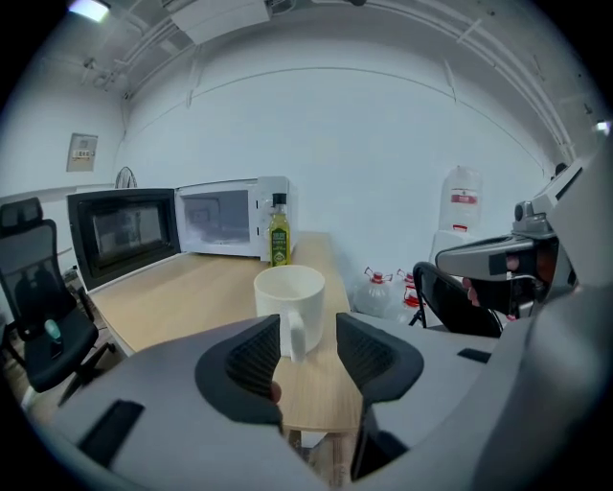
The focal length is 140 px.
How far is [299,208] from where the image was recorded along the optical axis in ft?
3.372

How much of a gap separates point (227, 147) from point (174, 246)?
99.0 centimetres

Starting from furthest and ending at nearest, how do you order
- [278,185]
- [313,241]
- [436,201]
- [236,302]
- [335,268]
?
1. [436,201]
2. [313,241]
3. [335,268]
4. [278,185]
5. [236,302]

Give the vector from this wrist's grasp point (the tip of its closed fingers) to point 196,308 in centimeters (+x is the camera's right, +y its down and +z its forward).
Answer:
(-21.3, 6.4, 10.6)

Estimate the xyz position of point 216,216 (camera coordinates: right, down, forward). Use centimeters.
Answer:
(-45.6, -14.5, 64.9)

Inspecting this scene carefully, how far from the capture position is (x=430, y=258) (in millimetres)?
998

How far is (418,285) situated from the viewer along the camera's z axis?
504 mm

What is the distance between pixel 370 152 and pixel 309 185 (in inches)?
19.84

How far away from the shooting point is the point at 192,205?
0.491 metres

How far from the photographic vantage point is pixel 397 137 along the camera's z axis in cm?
83.9

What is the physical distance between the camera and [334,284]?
1.104 ft

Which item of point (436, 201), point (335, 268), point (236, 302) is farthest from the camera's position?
point (436, 201)

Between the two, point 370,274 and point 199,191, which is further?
point 370,274

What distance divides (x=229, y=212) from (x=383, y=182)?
3.336 ft

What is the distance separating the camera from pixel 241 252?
17.64 inches

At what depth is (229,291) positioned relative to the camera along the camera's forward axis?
0.928 feet

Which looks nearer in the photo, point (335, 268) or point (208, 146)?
point (335, 268)

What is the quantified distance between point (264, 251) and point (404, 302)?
781 millimetres

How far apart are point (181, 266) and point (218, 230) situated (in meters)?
0.322

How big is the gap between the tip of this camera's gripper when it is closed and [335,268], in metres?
0.323

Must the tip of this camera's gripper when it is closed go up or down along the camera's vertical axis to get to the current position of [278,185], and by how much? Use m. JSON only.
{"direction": "up", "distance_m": 0.209}

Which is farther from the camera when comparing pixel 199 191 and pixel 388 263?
pixel 388 263

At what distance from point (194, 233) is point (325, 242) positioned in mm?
612

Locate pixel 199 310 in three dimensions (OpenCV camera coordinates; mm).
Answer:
(-196, 118, 213)

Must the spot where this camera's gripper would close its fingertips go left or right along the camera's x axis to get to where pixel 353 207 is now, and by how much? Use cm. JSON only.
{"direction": "right", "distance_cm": 32.0}

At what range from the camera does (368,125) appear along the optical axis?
0.841 metres

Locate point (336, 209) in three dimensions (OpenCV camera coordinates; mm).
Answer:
(204, -254, 1006)
